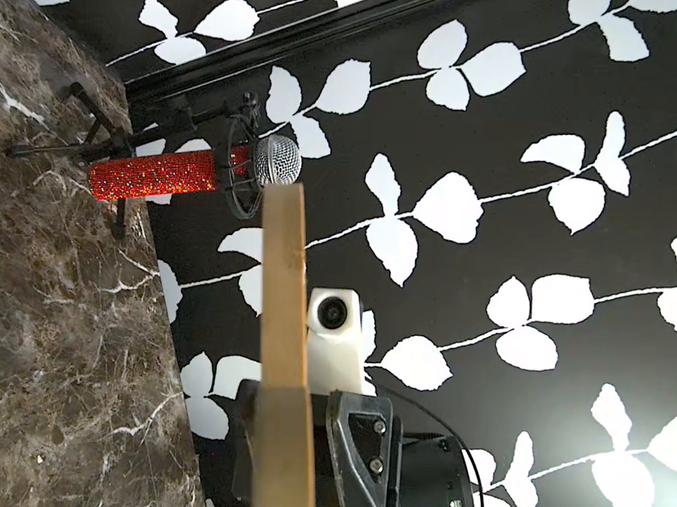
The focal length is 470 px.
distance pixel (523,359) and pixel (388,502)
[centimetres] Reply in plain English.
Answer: The direct distance between pixel (523,359) and pixel (388,502) works out to 53.1 centimetres.
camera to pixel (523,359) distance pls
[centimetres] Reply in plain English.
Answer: Pixel (523,359) appears at a camera distance of 74.5 centimetres.
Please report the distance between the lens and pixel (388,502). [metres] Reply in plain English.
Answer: Pixel (388,502) sits 0.277 metres from the camera.
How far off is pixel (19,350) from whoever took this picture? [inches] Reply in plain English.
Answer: The distance from the camera to pixel (19,350) is 15.2 inches.
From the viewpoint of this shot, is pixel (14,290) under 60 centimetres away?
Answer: yes
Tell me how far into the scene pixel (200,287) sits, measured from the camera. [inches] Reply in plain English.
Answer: The z-distance from the camera to pixel (200,287) is 31.5 inches.
